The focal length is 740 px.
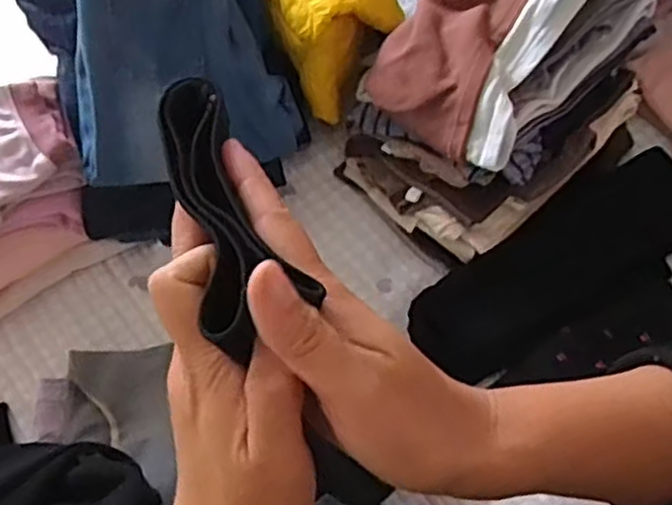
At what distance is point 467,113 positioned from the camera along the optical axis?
840 millimetres

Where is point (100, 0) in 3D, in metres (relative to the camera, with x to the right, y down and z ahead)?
(-0.264, -0.281, 0.829)

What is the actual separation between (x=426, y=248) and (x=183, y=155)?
2.368 feet

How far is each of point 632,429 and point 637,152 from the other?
0.831m

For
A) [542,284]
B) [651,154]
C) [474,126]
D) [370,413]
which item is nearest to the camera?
[370,413]

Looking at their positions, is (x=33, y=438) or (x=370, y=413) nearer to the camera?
(x=370, y=413)

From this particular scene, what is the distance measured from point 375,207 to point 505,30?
0.277 metres

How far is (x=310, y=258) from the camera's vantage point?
0.276 metres

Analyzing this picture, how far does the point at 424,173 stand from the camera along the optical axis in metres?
0.949

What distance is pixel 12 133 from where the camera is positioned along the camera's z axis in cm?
84.6

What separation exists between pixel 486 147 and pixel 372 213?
226mm

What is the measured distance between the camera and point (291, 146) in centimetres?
90.9

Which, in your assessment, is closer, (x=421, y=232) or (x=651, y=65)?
(x=421, y=232)

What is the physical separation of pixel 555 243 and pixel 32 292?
67.9 centimetres

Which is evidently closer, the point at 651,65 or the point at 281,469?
the point at 281,469

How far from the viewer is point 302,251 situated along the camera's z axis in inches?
10.87

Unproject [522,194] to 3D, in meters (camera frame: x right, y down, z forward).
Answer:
(0.232, -0.072, 0.935)

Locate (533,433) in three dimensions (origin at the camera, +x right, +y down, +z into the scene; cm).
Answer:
(7.2, 6.7, 27.2)

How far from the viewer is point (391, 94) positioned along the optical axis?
2.920 ft

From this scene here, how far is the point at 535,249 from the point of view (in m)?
0.949

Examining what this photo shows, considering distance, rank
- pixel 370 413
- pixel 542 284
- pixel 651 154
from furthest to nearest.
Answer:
pixel 651 154 → pixel 542 284 → pixel 370 413

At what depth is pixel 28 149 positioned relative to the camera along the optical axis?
0.843 meters

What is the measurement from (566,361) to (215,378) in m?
0.694
